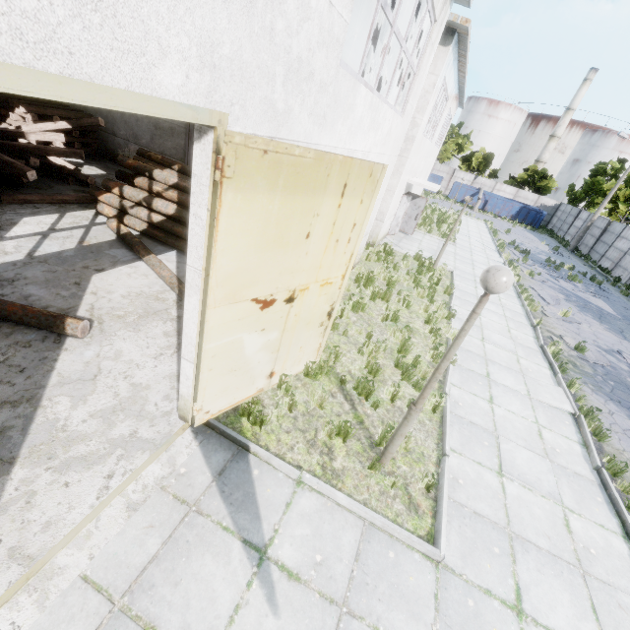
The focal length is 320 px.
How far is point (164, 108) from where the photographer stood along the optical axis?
212 centimetres

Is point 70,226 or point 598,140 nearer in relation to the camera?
point 70,226

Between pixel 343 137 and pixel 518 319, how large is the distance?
1033 centimetres

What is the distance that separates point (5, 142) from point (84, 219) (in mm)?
3247

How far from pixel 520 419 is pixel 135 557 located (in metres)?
7.32

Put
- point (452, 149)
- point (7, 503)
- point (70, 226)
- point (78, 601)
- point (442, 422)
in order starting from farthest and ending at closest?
1. point (452, 149)
2. point (70, 226)
3. point (442, 422)
4. point (7, 503)
5. point (78, 601)

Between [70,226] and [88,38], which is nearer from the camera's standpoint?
[88,38]

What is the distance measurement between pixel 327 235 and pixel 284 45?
2.07 metres

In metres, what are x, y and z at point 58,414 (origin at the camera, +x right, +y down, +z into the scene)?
(-3.43, 1.34, 4.21)

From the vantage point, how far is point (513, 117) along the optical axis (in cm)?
6531

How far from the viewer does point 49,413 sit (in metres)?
4.19

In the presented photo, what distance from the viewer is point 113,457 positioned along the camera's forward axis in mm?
3951

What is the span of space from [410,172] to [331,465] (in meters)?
14.7

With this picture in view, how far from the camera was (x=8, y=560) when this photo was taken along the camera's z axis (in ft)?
9.66

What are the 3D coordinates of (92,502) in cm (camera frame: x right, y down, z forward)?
(-247, 208, 350)

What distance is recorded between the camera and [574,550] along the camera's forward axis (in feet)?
15.2

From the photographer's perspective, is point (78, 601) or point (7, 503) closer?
point (78, 601)

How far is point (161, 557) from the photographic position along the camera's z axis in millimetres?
3336

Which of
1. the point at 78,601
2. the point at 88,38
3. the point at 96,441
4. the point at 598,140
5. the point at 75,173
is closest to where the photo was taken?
the point at 88,38

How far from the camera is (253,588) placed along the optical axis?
3324 millimetres

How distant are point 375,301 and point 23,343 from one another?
8.28 m

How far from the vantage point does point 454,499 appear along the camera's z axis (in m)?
4.83

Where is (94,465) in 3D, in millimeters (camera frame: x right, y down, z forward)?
(-2667, 1820, 3818)
